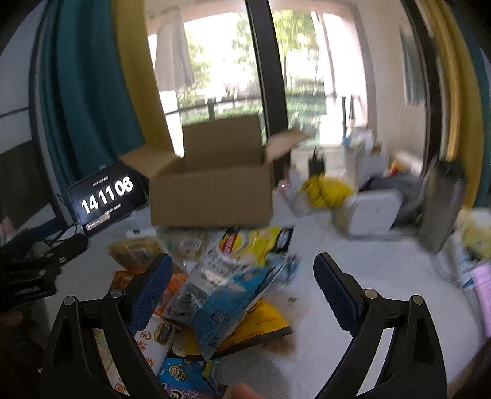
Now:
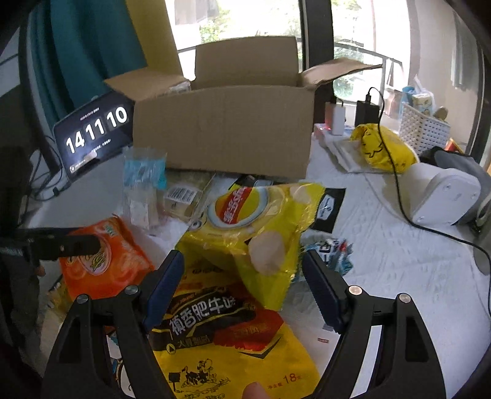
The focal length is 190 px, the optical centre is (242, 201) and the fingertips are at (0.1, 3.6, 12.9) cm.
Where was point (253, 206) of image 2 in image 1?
[239, 243]
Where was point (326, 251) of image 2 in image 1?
[283, 261]
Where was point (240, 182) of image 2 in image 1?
[229, 232]
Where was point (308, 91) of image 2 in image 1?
[266, 169]
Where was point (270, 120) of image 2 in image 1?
[244, 191]
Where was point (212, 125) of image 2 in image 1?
[207, 198]
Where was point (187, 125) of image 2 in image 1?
[190, 198]
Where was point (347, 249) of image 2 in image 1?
[298, 258]
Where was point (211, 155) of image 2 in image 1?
[208, 217]
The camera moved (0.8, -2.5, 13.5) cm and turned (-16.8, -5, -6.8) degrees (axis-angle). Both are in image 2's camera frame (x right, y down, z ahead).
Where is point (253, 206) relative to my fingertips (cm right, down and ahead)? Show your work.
In image 1: (239, 243)
Lens distortion: small
With the camera's turn undone = (239, 243) rotated by (16.8, 5, 6.8) degrees = (254, 187)
Shift in y = 187 − 206 = -19 px
Pixels from centre = 187 − 201 = -14 px
Depth = (focal length × move down − pixels from centre × move ahead) ÷ shift = (190 × (-2.5) − (-14) × 13.5) ÷ (-19) = (-475 − (-189)) ÷ (-19) = -286 ÷ (-19) = 15.1 cm
Right of the camera = (x − centre x) × depth ÷ focal length = (253 − 242) × 15.1 ÷ 190 = 0.9 cm
Down from the camera = (y − centre y) × depth ÷ focal length = (206 − 201) × 15.1 ÷ 190 = 0.4 cm
From the fingertips = (right, down, depth) − fingertips = (0.9, 0.4, 15.1) − (0.1, 3.6, 12.9) = (0.8, -3.2, 2.2) cm
Between the fingers? no
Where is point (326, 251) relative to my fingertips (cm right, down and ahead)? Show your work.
In image 1: (283, 261)
Lens distortion: small
With the camera's turn undone = (283, 261) rotated by (16.8, 5, 6.8) degrees = (294, 209)
Shift in y = 209 − 251 = -42 px
Pixels from centre = 209 − 201 = 8 px
Depth = (focal length × move down − pixels from centre × move ahead) ÷ shift = (190 × (-2.5) − 8 × 13.5) ÷ (-42) = (-475 − 108) ÷ (-42) = -583 ÷ (-42) = 13.9 cm
Right of the camera ≈ 6.8 cm
Down from the camera ≈ 4.1 cm
From the fingertips = (right, down, depth) − fingertips = (6.8, 4.1, 13.9) − (0.1, 3.6, 12.9) = (6.7, 0.5, 1.0) cm
Between the fingers? no
